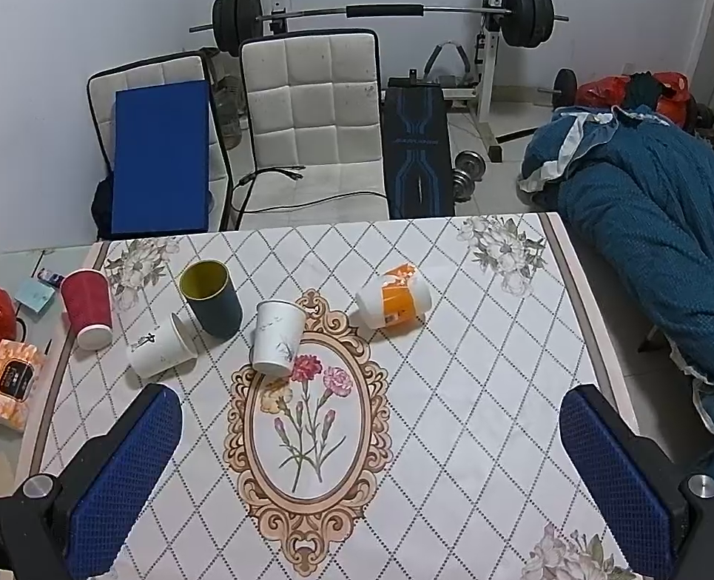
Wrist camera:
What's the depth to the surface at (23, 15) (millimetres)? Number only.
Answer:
734
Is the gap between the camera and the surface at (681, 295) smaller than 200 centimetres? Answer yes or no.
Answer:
Yes
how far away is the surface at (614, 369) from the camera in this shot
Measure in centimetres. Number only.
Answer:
57.4
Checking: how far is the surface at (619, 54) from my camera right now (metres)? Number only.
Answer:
2.087
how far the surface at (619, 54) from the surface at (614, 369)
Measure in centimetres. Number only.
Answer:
242.4
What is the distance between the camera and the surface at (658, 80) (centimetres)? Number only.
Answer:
182.8
